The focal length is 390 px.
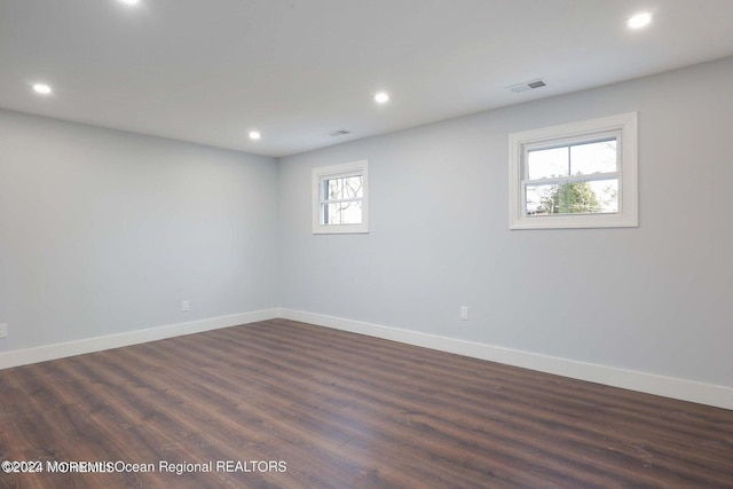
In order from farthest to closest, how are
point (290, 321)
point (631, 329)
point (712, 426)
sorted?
point (290, 321), point (631, 329), point (712, 426)

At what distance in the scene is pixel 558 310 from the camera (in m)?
3.53

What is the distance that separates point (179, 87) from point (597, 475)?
3.93 meters

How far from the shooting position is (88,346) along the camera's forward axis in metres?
4.30

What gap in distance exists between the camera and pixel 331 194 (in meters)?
5.70

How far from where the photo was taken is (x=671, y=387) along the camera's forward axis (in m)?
2.98

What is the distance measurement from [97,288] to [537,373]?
467 cm

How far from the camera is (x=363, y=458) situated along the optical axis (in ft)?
7.15

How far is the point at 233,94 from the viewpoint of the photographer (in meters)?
3.48

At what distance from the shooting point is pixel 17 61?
2.79m

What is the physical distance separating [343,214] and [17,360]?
3.82 m

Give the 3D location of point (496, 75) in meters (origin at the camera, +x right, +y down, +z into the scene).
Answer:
(1.02, -1.34, 3.10)

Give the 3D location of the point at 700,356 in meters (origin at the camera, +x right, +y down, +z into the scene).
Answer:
(2.46, 0.83, 2.90)

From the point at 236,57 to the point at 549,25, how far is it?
6.77 ft

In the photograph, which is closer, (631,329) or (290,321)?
(631,329)

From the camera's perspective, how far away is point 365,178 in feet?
16.6

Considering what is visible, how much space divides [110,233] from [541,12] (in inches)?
184

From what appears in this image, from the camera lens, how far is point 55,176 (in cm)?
411

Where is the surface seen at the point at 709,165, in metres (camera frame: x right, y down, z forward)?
(2.50, -0.58, 2.87)

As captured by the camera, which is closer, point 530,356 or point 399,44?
point 399,44

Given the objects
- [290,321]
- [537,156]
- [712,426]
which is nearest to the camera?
[712,426]

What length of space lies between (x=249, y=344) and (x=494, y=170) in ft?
11.0

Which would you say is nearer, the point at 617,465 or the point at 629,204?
the point at 617,465
